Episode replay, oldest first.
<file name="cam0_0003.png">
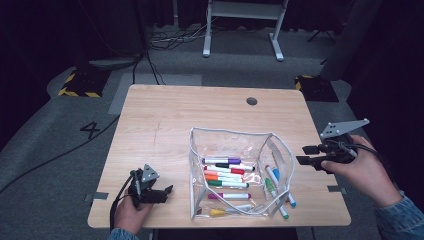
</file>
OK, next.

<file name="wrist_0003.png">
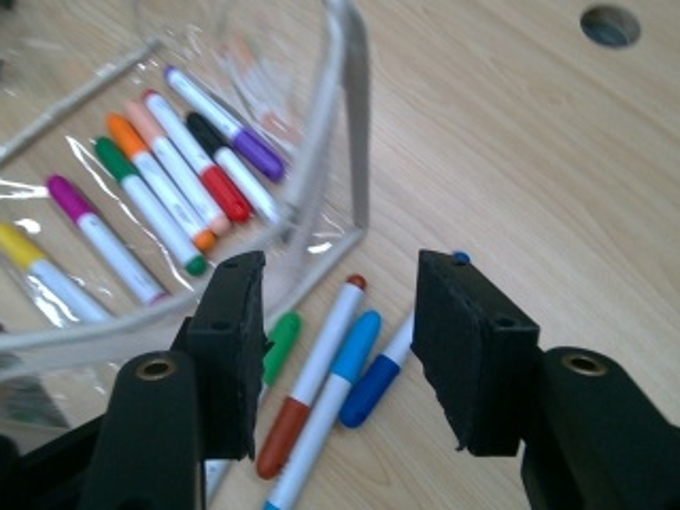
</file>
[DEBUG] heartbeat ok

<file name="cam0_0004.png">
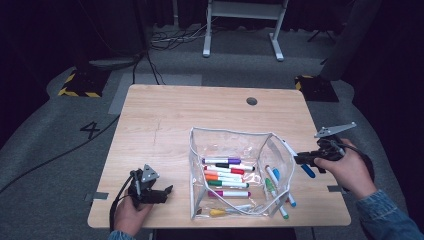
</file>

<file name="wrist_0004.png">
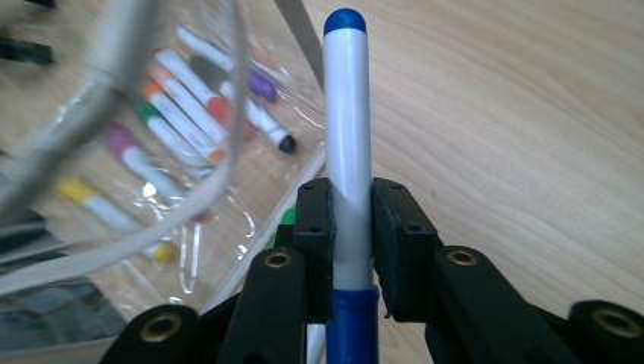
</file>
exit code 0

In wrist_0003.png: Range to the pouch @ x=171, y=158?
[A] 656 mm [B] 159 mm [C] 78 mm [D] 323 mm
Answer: D
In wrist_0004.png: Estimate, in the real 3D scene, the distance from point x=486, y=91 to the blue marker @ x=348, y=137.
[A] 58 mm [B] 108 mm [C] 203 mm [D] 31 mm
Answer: C
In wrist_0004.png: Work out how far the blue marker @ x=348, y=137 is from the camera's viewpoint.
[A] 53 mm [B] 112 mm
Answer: B
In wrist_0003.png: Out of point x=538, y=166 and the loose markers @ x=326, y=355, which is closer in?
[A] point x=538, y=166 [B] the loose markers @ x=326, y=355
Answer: B
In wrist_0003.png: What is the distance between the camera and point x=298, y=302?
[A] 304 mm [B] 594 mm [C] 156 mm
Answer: A
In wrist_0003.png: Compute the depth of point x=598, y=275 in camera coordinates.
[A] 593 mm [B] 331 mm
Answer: B
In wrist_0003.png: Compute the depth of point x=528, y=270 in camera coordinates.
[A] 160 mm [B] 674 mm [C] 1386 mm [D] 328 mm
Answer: D
